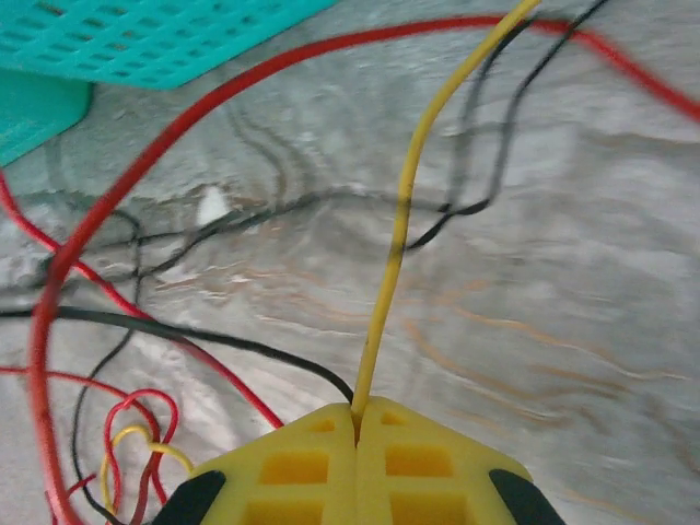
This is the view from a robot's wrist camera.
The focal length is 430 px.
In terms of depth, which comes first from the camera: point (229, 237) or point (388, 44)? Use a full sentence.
Measured from the camera, the closer of point (229, 237) and point (388, 44) is point (388, 44).
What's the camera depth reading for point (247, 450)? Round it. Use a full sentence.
The estimated depth of point (247, 450) from the camera is 7 centimetres.
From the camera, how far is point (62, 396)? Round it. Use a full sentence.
Seen from the camera, point (62, 396) lies at a depth of 25 centimetres.
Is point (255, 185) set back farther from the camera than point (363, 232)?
yes
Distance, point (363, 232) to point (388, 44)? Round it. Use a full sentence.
The distance of point (363, 232) from point (388, 44) is about 7 centimetres.
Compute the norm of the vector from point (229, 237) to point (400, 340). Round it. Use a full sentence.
A straight line from point (229, 237) to point (400, 340) would be 9 centimetres long.
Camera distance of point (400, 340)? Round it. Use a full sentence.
The camera is separated from point (400, 340) by 14 centimetres.
